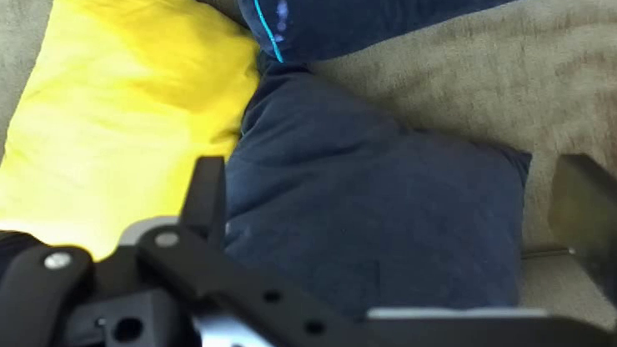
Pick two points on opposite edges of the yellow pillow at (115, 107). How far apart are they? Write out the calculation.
Actual size ≈ 28.7 cm
Edge pixels: (30, 76), (232, 150)
Apparent size = sqrt((232 - 30)^2 + (150 - 76)^2) = 215 px
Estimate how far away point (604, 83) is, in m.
0.83
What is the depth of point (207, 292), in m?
0.09
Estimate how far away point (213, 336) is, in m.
0.10
